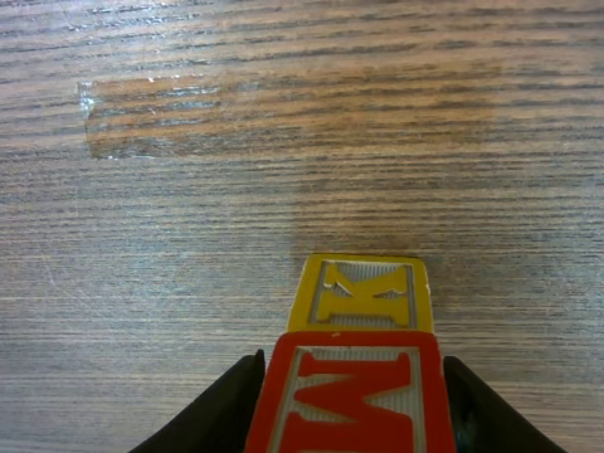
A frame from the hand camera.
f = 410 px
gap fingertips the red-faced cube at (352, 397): 30 millimetres
